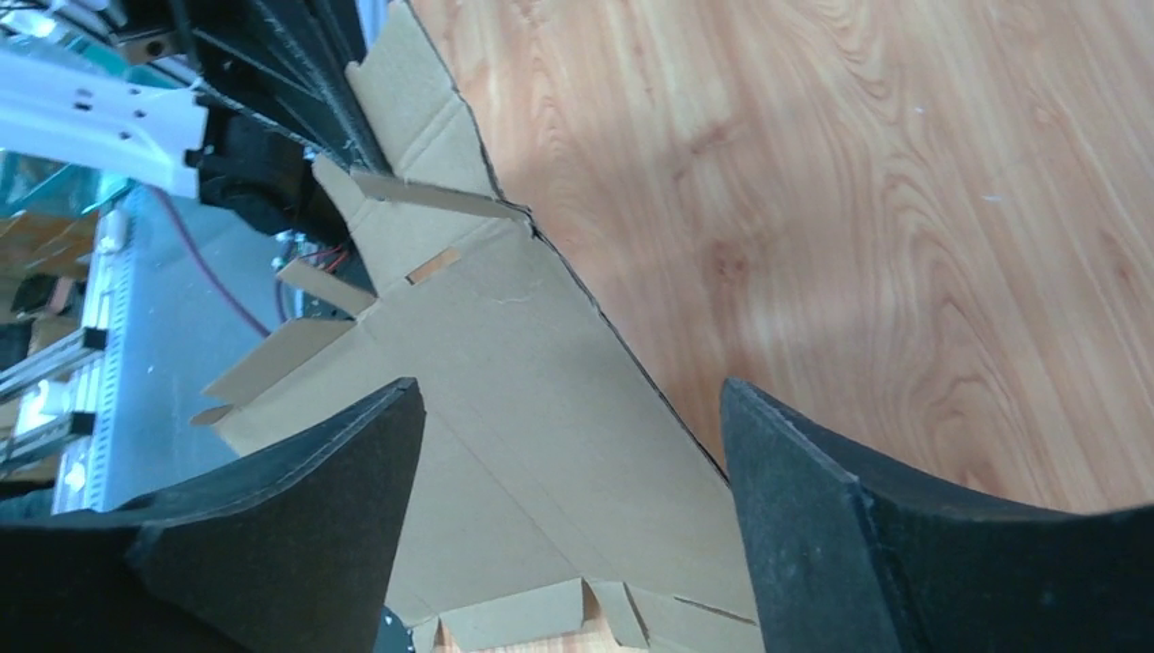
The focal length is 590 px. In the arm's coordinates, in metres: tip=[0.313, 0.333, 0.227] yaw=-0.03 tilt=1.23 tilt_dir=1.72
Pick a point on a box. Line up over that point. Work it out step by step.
Box: pixel (510, 367)
Going straight down, the gripper lands at: (735, 457)
Offset right in the picture ≈ -0.047 m
Offset up in the picture ≈ 0.024 m
Picture right, in the arm's axes = (cos(yaw), sin(yaw)) = (cos(-0.03), sin(-0.03)) = (1.000, -0.030)
Picture up, in the arm's axes = (-sin(yaw), cos(yaw)) = (0.030, 1.000)
Move = offset right * picture right + offset up * picture up = -0.047 * (1.000, -0.030) + 0.024 * (0.030, 1.000) = (-0.046, 0.025) m
Goal = tip + move = (0.313, 0.333) + (-0.046, 0.025) = (0.267, 0.358) m
Distance to move = sqrt((-0.046)^2 + 0.025^2) = 0.052 m
Lined up already (within 0.02 m)? 0.052 >= 0.02, so no
